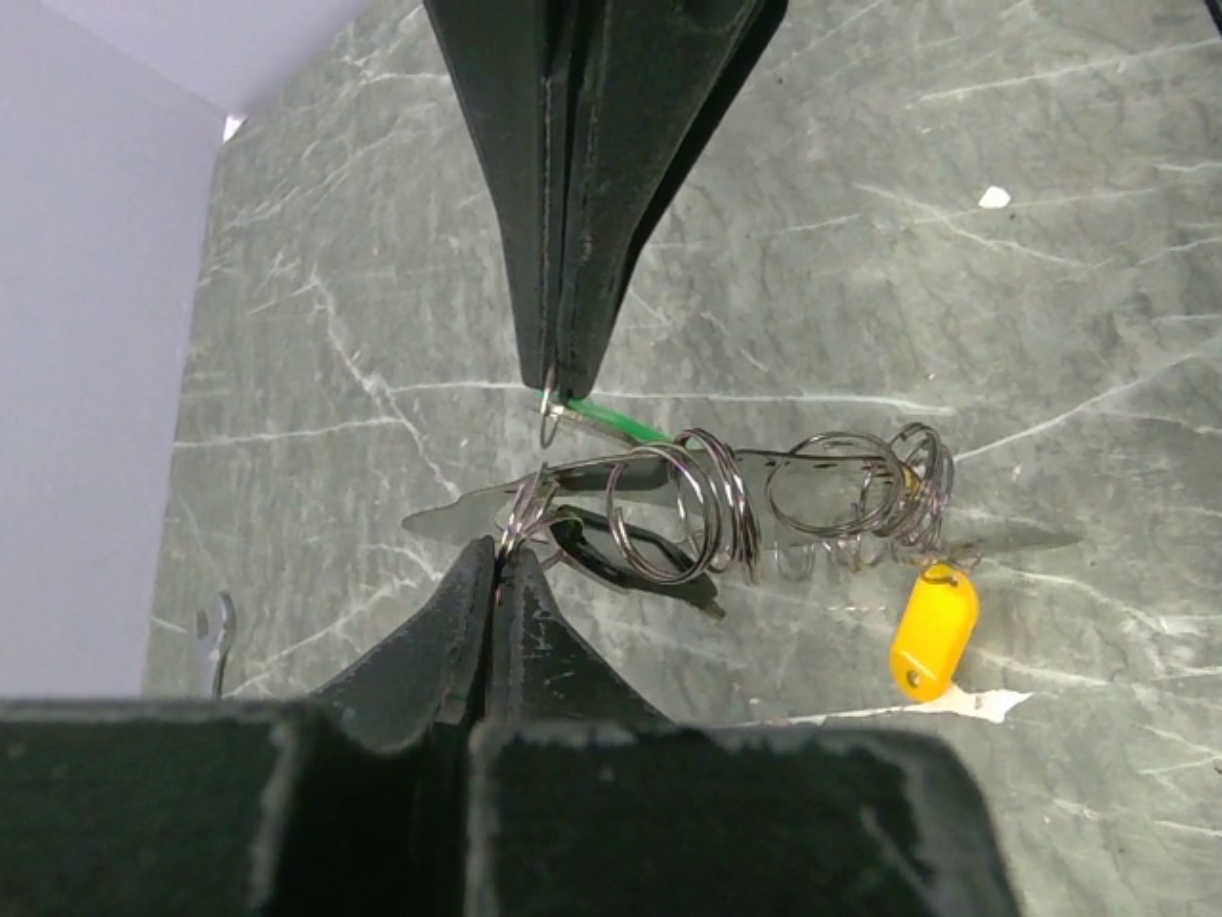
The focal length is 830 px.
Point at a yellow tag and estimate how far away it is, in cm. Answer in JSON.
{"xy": [942, 610], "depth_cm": 25.5}
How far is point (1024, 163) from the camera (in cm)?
29.2
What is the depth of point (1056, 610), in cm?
25.1
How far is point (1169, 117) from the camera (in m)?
0.265
